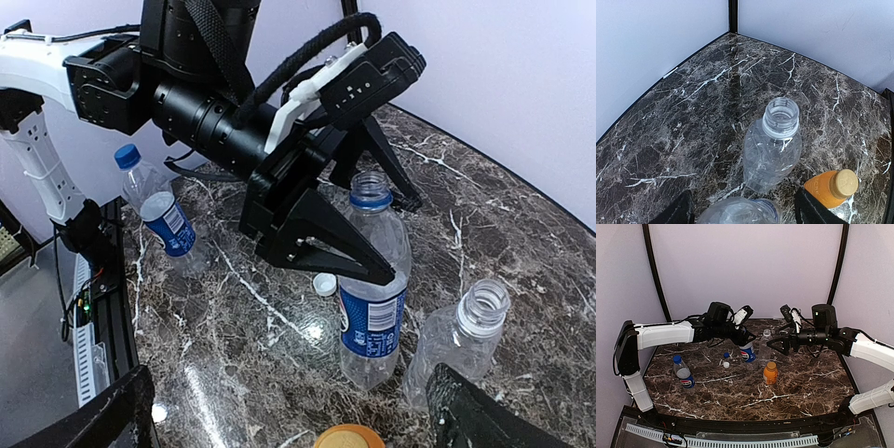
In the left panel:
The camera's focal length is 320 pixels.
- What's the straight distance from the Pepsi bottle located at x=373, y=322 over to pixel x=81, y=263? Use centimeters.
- Around 61.3 cm
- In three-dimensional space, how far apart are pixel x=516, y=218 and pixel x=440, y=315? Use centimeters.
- Around 35.3 cm
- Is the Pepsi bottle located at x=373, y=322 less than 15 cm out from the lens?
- No
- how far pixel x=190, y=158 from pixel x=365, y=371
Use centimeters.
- Around 62.6 cm
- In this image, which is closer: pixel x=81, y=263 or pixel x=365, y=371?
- Pixel x=365, y=371
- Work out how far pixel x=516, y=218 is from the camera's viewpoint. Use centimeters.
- Around 42.6 cm
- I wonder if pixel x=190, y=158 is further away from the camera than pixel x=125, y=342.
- Yes
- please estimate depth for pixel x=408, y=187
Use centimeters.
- Around 21.5 cm
